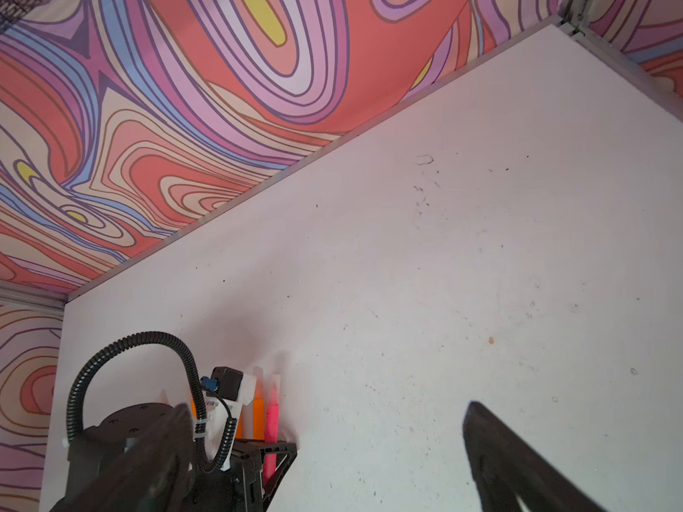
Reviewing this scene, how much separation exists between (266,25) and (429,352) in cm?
46.7

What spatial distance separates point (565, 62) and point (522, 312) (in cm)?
37.1

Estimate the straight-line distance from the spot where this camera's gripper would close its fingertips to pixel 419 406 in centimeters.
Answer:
30.7

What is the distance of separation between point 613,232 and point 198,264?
63.2cm

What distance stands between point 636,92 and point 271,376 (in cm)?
62.2

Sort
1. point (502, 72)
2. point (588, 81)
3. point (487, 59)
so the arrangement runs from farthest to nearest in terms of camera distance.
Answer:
point (487, 59), point (502, 72), point (588, 81)

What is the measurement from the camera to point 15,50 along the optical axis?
1.046 ft

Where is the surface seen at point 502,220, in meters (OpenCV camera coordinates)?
(0.216, -0.045, 0.404)

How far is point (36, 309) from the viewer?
0.614 metres

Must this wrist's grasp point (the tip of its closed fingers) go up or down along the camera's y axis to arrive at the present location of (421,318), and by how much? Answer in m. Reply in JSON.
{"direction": "down", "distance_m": 0.028}

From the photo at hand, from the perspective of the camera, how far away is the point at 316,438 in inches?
14.90

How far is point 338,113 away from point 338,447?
1.649 feet

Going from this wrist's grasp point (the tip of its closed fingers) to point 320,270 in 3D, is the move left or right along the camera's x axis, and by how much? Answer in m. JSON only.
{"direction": "left", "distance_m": 0.028}

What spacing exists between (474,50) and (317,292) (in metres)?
0.484

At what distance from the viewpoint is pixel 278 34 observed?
1.317 ft

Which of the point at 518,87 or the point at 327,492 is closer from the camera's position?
the point at 327,492

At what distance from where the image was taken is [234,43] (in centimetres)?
39.2

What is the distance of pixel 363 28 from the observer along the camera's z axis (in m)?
0.433

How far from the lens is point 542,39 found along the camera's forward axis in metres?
0.482

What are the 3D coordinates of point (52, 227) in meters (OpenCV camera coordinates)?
(-0.554, -0.052, 0.513)

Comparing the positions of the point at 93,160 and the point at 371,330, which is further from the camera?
the point at 93,160

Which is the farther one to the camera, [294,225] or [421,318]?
[294,225]

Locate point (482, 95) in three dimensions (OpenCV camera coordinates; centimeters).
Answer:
(22.7, -24.4, 48.1)

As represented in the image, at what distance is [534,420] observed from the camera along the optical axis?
323 millimetres

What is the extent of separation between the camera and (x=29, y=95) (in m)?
0.354

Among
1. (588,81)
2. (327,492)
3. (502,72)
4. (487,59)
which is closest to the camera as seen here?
(327,492)

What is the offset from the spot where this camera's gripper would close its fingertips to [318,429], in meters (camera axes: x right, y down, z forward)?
(-0.024, 0.167, 0.288)
